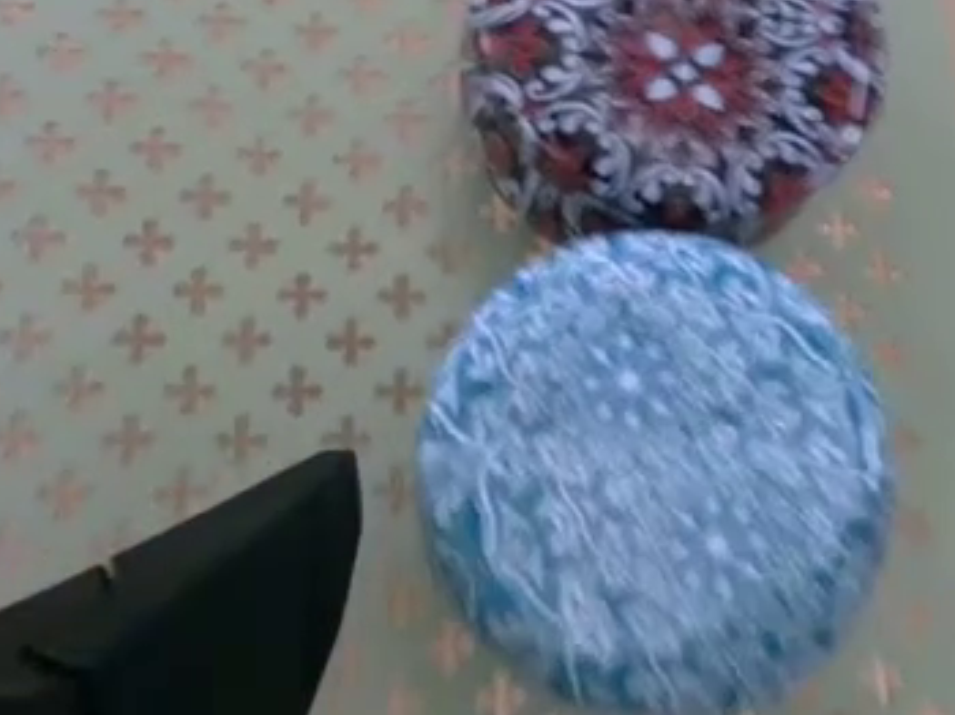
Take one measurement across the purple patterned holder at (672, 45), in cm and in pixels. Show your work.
True size: about 6.3 cm
Opposite edges: (465, 51), (885, 51)
Size in pixels = 885 - 465 = 420 px
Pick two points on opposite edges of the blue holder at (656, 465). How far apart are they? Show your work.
True size: about 6.0 cm
Opposite edges: (418, 474), (890, 474)
Size in pixels = 890 - 418 = 472 px
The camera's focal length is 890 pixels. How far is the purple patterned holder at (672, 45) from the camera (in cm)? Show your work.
Distance from the camera = focal length * true size / size in pixels = 890 * 6.3 / 420 = 13.3 cm
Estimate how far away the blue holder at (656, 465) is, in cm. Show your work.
Distance from the camera = focal length * true size / size in pixels = 890 * 6.0 / 472 = 11.3 cm
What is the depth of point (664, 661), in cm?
10.4
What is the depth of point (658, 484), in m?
0.109
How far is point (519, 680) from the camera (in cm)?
13.7
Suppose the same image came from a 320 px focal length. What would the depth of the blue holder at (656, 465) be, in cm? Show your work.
Distance from the camera = focal length * true size / size in pixels = 320 * 6.0 / 472 = 4.1 cm
